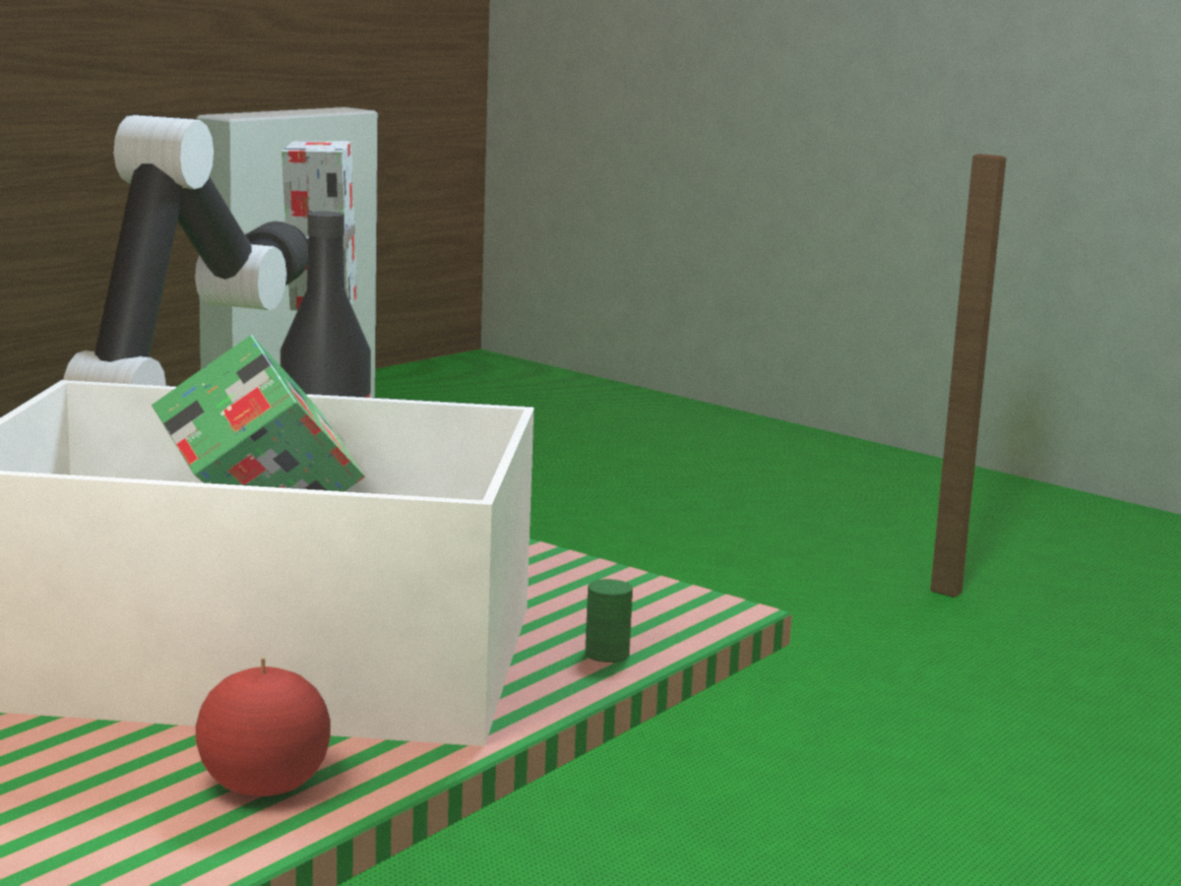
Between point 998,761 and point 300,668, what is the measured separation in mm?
1812

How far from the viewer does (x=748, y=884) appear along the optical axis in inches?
92.65

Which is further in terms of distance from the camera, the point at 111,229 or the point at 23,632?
the point at 111,229

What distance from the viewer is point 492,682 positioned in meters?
1.211

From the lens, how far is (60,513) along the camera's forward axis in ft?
3.826

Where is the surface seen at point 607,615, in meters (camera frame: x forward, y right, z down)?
(1.327, 0.013, 0.130)

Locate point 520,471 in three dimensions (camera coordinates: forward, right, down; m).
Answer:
(1.315, -0.052, 0.021)

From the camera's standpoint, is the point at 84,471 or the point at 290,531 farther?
the point at 84,471

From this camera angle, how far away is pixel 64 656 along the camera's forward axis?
1193mm

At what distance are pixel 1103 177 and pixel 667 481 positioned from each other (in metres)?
1.225

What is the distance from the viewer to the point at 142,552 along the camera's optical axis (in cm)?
116.9

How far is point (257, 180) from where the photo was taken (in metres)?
2.940

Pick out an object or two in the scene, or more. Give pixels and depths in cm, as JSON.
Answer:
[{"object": "cylinder", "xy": [608, 620], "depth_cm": 132.8}]

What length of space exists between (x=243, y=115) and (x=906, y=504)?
6.102 ft

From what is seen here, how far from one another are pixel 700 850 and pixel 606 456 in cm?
200.0

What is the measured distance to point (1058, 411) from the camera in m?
4.247

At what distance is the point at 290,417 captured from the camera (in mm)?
1231

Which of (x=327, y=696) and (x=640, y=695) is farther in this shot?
(x=640, y=695)
